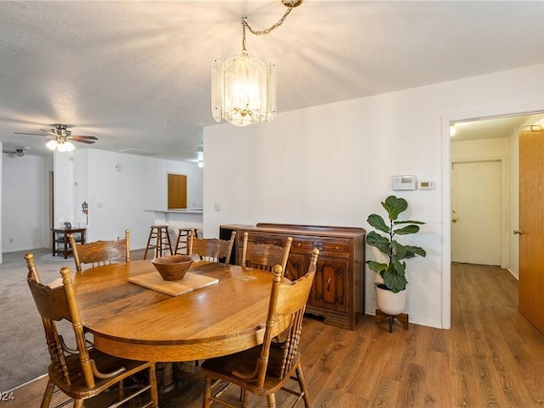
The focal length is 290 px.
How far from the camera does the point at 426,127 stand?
3024 mm

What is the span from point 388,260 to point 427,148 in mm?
1228

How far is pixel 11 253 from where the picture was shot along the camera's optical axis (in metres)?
6.54

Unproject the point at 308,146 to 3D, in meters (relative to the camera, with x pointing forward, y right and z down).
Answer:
(3.66, 0.45, -0.72)

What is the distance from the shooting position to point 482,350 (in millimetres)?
2467

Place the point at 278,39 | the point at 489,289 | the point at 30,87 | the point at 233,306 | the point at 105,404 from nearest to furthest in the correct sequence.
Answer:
the point at 233,306 → the point at 105,404 → the point at 278,39 → the point at 30,87 → the point at 489,289

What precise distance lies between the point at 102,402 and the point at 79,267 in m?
0.91

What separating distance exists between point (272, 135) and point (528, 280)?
10.7ft

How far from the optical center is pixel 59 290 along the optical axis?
1.14 m

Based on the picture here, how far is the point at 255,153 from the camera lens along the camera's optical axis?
4067 mm

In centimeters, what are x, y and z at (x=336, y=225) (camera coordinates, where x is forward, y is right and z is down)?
(346, 75, 26)

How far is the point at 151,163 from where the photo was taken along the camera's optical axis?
25.5ft

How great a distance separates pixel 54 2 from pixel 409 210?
331cm

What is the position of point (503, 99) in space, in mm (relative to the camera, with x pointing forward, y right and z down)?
(2710, 2112, -952)

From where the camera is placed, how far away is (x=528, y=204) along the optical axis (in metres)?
3.08

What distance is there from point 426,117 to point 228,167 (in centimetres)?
262

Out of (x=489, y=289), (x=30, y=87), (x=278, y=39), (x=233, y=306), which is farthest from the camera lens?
(x=489, y=289)

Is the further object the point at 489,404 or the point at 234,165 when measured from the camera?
the point at 234,165

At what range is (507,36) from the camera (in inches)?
83.5

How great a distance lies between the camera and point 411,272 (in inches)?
121

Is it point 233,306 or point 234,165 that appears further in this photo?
point 234,165

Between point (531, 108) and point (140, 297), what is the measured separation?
134 inches

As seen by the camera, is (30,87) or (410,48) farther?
(30,87)
